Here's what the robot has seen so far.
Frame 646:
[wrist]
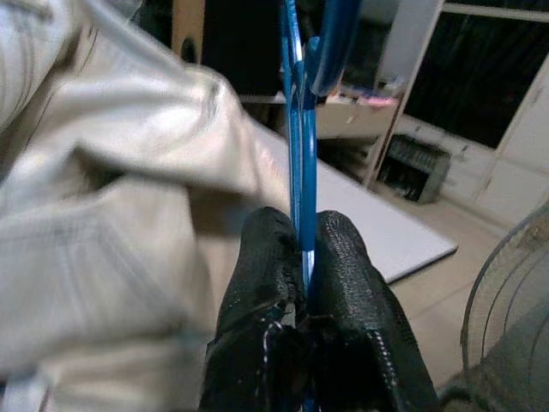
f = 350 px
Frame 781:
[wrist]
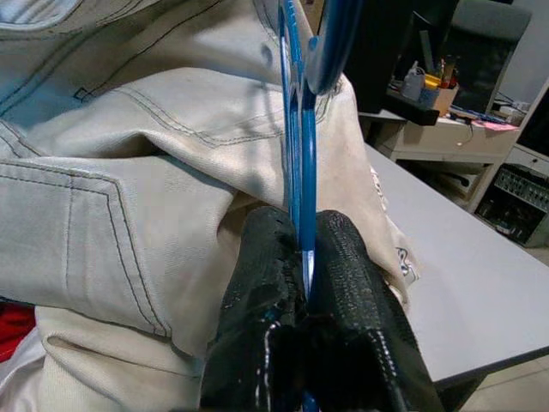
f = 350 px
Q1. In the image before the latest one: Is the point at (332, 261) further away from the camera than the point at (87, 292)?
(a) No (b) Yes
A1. (a) No

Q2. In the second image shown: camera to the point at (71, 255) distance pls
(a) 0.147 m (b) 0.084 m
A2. (a) 0.147 m

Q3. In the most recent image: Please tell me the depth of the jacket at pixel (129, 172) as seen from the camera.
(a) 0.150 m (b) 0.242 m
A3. (a) 0.150 m

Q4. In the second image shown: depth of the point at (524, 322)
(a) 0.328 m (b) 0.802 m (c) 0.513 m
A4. (a) 0.328 m

